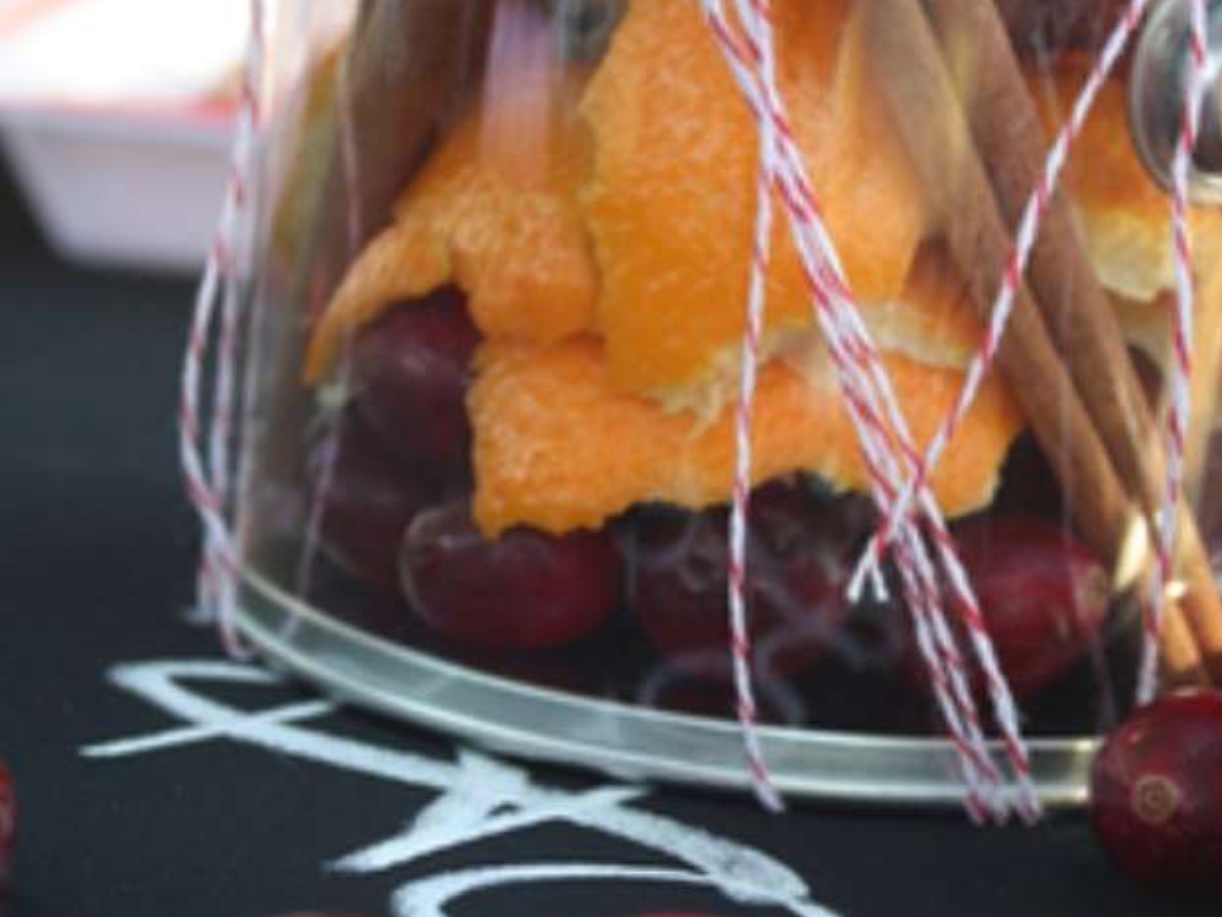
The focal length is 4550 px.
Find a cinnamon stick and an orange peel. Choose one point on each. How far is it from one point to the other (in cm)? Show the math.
Cinnamon stick: at (1057, 247), depth ≈ 37.0 cm
Orange peel: at (688, 460), depth ≈ 36.9 cm
Offset across the image ≈ 3.5 cm
Depth offset = 37.0 - 36.9 = 0.1 cm
Straight-line distance = √(offset across the image² + depth offset²) = √(3.5² + 0.1²) = 3.5 cm
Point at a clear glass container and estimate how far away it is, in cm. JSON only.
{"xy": [625, 251], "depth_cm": 36.6}
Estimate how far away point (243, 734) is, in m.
0.384
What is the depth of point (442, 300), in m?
0.377
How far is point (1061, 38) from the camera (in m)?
0.369
